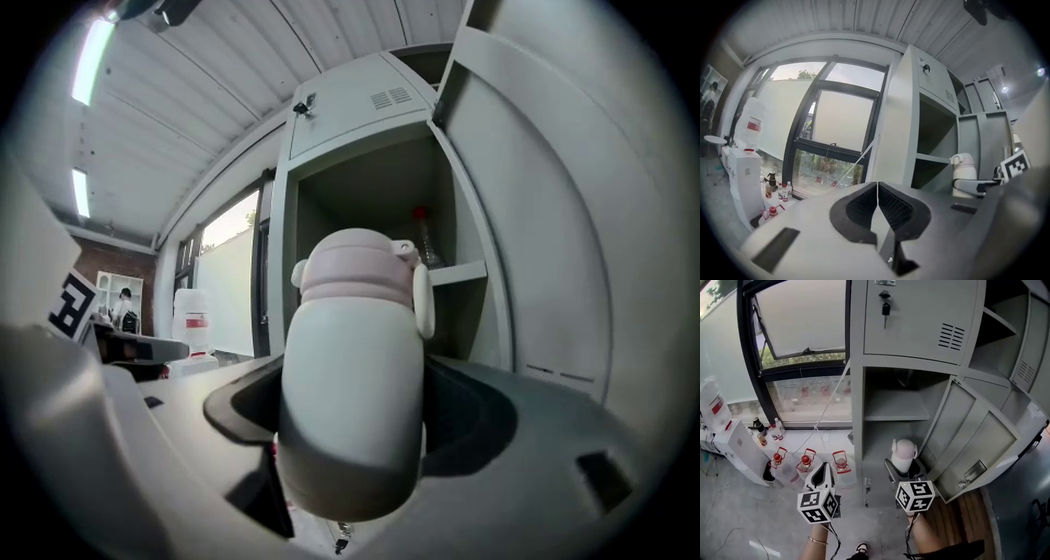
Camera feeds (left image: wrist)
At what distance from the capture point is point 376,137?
208 mm

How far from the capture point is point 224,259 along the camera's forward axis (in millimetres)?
1608

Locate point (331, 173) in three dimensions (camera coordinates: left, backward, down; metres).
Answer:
(0.039, -0.282, -0.193)

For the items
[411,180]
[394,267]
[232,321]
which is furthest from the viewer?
[232,321]

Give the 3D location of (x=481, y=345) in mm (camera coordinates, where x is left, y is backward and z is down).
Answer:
(-200, -206, 110)

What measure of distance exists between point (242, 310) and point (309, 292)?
5.530ft

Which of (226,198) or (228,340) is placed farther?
(226,198)

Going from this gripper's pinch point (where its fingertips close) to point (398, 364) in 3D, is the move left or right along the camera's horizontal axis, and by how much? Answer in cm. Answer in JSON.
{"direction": "right", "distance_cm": 2.5}

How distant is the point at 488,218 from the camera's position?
0.454 ft

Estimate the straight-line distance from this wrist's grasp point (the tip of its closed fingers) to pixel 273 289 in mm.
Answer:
155

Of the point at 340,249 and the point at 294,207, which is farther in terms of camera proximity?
the point at 294,207

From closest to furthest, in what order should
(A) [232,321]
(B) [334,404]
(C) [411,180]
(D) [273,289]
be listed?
(B) [334,404]
(D) [273,289]
(C) [411,180]
(A) [232,321]

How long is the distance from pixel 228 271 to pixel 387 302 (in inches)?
79.47

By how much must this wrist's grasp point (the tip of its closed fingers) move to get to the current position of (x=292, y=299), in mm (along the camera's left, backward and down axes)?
(78, -118, -19)

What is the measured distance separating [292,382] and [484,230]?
195mm

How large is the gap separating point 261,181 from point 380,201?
1.655 meters

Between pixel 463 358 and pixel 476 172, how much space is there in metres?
0.351

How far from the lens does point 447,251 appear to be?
1.153 feet

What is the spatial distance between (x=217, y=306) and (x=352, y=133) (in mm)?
2142

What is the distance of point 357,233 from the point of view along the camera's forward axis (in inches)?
3.09

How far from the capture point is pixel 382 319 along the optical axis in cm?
6.4

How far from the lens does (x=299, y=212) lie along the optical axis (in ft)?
0.952

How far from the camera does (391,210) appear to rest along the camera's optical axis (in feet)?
1.476

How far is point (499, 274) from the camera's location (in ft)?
0.405

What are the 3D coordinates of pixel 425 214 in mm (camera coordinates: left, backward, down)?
(-211, -442, -179)

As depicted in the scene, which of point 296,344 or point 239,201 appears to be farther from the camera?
point 239,201

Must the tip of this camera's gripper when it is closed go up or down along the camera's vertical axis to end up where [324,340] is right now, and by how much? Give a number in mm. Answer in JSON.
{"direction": "up", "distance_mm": 28}
